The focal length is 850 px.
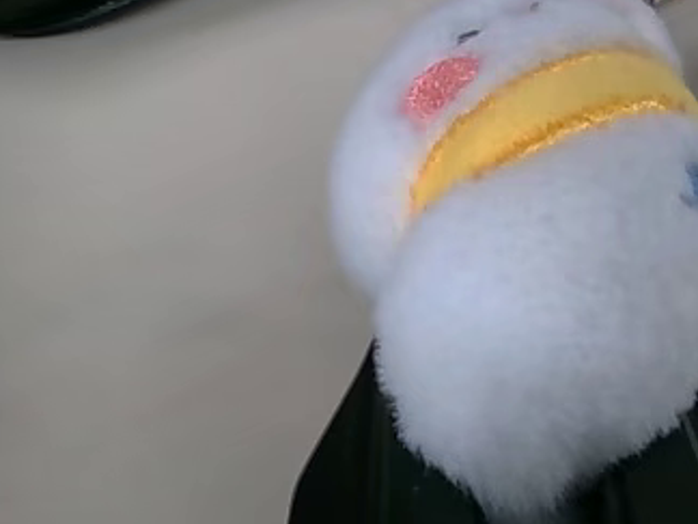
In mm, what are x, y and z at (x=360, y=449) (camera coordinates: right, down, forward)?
(1, 15, 70)

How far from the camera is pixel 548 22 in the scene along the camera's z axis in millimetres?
81

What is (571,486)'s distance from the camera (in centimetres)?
6.4

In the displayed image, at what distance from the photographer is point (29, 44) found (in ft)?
0.489

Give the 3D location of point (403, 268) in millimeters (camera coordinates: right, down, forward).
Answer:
(5, 1, 70)

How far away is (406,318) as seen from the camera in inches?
2.63

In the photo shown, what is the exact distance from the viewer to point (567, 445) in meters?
0.062

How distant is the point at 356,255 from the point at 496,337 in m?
0.022

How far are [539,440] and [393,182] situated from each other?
0.090ft

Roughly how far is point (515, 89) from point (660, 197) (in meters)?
0.016

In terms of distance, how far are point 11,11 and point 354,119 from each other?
0.286 feet

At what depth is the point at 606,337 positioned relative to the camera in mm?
60

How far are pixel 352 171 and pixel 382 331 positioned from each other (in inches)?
0.75

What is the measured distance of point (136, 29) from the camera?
14.4cm

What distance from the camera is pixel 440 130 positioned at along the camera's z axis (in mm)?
75

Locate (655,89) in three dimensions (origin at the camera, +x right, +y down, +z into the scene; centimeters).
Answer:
(2.7, -1.5, 7.4)

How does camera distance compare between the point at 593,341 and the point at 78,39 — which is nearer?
the point at 593,341

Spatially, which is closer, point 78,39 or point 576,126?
point 576,126

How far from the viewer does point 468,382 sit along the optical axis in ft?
0.203
